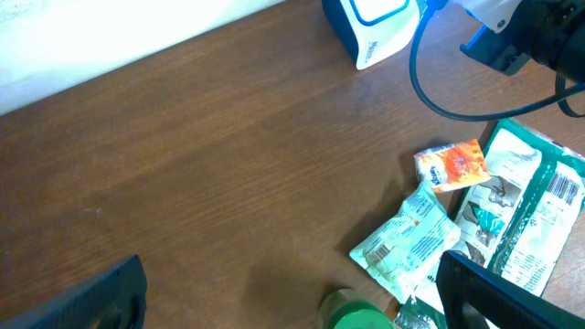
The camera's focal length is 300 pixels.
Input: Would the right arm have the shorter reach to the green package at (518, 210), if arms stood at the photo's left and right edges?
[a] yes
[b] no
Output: [a] yes
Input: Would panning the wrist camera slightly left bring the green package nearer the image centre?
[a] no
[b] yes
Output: [a] no
